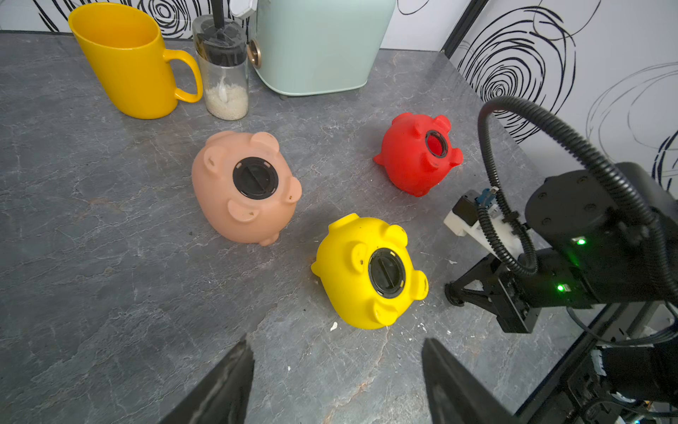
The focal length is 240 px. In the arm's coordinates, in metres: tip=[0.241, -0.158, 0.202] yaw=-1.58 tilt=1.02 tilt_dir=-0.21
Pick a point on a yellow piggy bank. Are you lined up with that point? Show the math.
Yellow piggy bank: pixel (340, 290)
Where the gripper would land, going straight down: (282, 356)
Error right in the picture ≈ 0.042 m
Error up in the picture ≈ 0.052 m
Picture right, in the arm's axes = (cos(yaw), sin(yaw)) = (cos(-1.58), sin(-1.58)) = (-0.009, -1.000)
Picture up, in the arm's axes = (-sin(yaw), cos(yaw)) = (1.000, -0.009)
Move = error right × picture right + error up × picture up = 0.042 × (-0.009, -1.000) + 0.052 × (1.000, -0.009) = (0.052, -0.042) m
New position = tip + move = (0.241, -0.158) + (0.052, -0.042) = (0.293, -0.200) m
Distance to move = √(0.052² + (-0.042)²) = 0.067 m
Lined up (within 0.02 m)? 0.067 ≥ 0.02, so no
